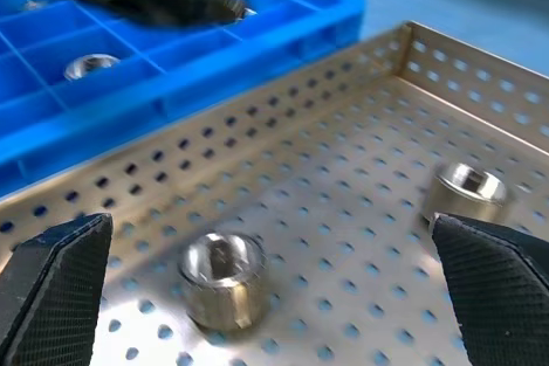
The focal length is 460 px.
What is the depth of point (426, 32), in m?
0.286
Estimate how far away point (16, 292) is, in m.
0.065
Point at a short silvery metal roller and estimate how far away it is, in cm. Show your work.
Location: (221, 266)
Edges: (223, 233), (223, 330)
Size in pixels = 330 - 233 = 97 px
Physical size ~ 3.9 cm
Distance = focal length * physical size / size in pixels = 460 * 3.9 / 97 = 18.5 cm
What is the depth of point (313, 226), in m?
0.222
